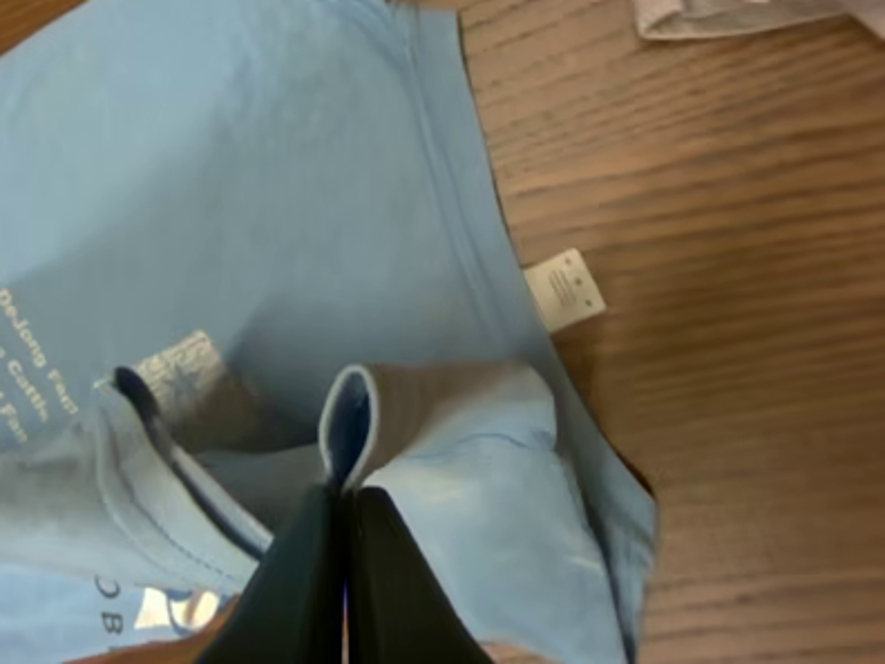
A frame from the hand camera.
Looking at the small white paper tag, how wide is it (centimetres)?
2.3 centimeters
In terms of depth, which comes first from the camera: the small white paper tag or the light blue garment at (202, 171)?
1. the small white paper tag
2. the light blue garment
1
